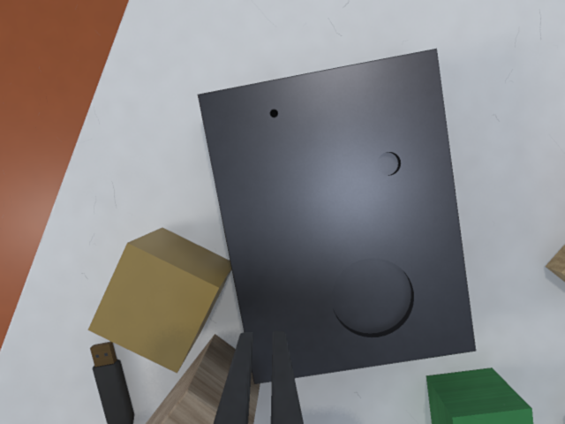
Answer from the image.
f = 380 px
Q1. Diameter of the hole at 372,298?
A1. 0.04m

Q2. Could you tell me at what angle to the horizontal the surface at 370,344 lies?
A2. 0°

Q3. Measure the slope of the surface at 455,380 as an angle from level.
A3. 90°

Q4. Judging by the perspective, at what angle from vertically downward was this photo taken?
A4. 7°

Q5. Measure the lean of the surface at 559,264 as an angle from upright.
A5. 0°

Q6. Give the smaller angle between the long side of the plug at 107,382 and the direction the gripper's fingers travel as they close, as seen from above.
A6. 80°

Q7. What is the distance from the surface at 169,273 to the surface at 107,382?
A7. 0.10m

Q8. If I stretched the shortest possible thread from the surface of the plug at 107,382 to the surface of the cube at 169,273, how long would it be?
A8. 0.03m

